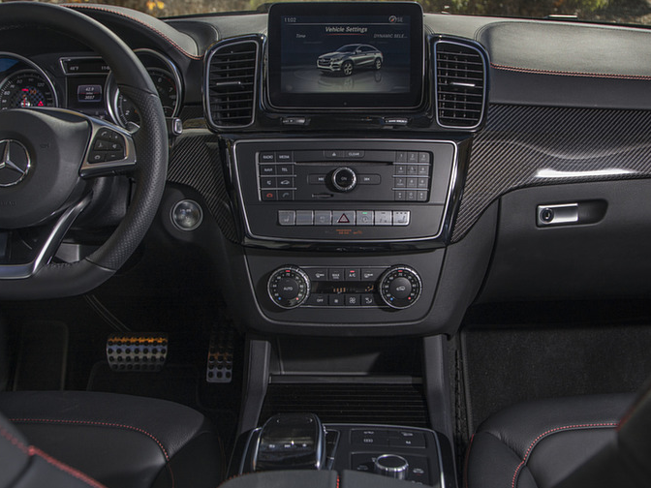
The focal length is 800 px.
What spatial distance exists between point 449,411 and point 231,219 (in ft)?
2.80

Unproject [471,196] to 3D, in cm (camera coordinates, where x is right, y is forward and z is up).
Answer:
(42, 233, 14)

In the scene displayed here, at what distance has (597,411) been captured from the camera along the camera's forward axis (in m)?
1.97

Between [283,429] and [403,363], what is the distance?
2.39ft

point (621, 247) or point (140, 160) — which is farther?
point (621, 247)

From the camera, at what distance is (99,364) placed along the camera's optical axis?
3.05m

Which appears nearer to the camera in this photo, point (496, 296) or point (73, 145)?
point (73, 145)

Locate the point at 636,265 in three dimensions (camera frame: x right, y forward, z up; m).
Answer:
(0.98, 2.57, -0.07)

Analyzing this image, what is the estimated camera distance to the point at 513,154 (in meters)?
2.33

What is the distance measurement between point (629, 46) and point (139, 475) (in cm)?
195

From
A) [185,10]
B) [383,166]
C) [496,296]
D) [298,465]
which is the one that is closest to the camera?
[298,465]

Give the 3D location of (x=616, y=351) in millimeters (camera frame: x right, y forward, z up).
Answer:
(1080, 3043, -399)

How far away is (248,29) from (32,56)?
67 cm

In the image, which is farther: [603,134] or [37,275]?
[603,134]

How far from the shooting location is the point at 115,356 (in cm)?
298

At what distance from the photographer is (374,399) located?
7.96 ft

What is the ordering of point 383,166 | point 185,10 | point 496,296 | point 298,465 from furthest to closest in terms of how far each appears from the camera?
1. point 185,10
2. point 496,296
3. point 383,166
4. point 298,465

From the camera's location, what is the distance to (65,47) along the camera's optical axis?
2.40 meters

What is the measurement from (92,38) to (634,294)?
6.25 ft

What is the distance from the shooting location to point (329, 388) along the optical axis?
97.3 inches

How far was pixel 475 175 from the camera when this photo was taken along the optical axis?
7.59 feet

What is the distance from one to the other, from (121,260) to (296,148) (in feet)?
1.98

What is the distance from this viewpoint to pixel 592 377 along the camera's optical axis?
302 cm
